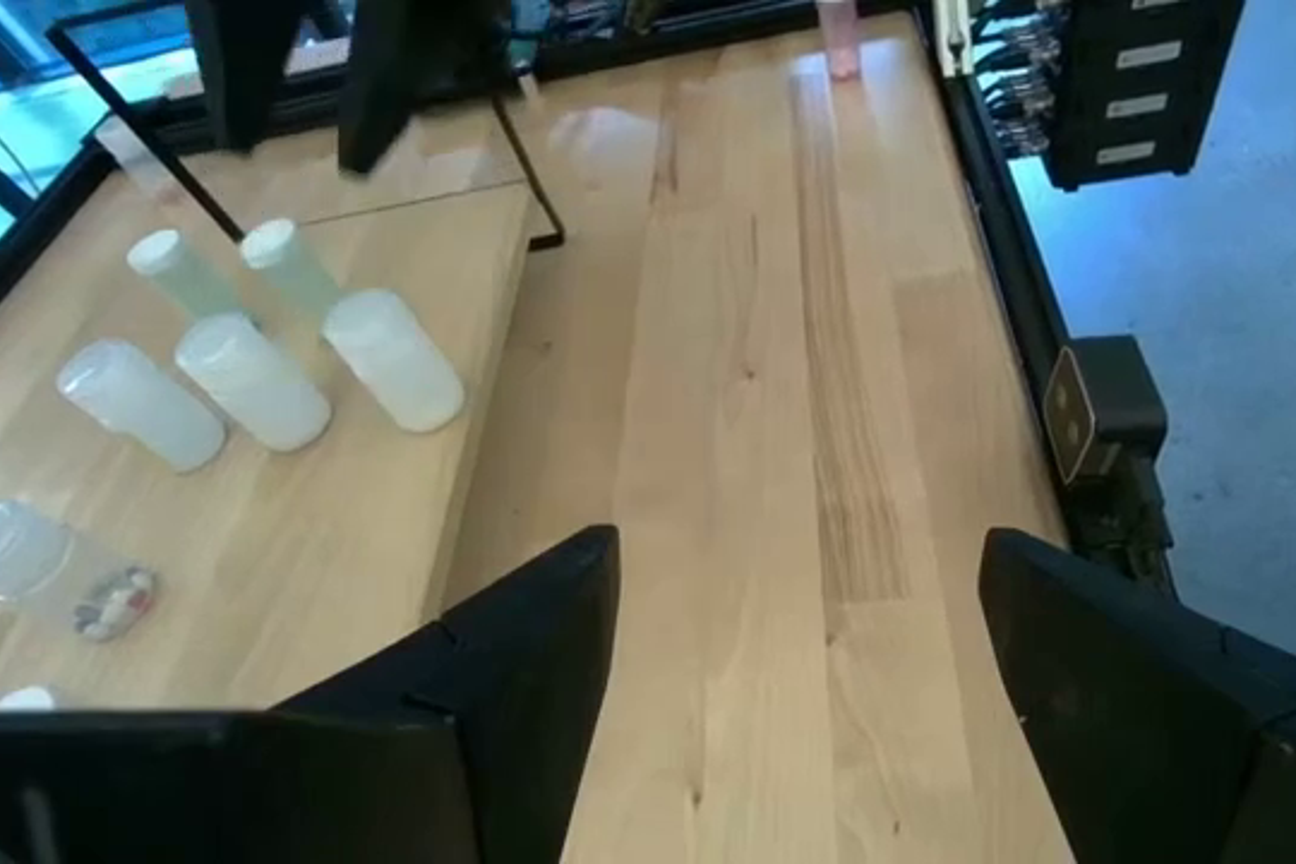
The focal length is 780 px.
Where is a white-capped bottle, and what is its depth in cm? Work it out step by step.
Pixel: (238, 368)
Endpoints: (226, 412), (282, 352)
Size in the image = √((282 − 226)² + (412 − 352)²) = 82 px
True size ≈ 3.4 cm
Distance from the camera = focal length × true size / size in the image = 780 × 3.4 / 82 = 32.3 cm
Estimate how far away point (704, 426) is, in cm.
37.9
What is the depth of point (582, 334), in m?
0.44
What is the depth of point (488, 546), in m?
0.36
